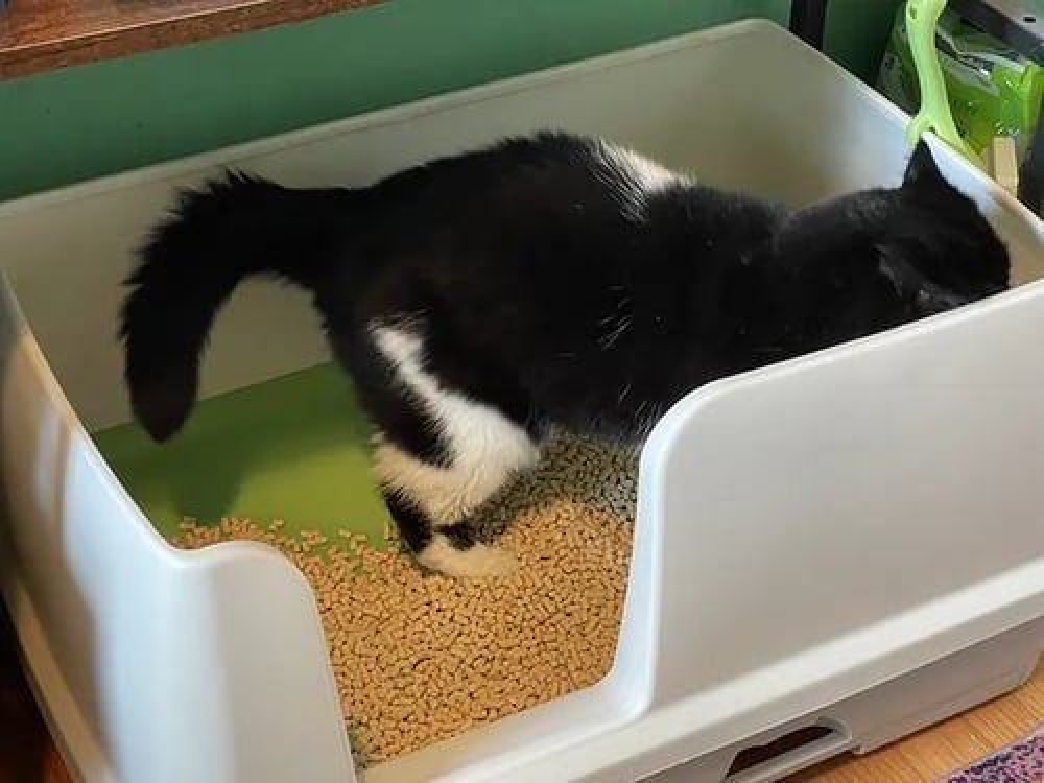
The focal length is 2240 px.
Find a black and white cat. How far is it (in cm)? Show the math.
Pixel: (541, 303)
Edge pixels: (128, 341), (1005, 259)
Apparent size = √((1005 - 128)² + (341 - 259)²) = 881 px
Physical size ≈ 48.0 cm
Depth = focal length · physical size / apparent size = 2240 · 48.0 / 881 = 122.0 cm
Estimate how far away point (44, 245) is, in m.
1.284
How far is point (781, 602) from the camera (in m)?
1.152
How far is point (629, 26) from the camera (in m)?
1.473
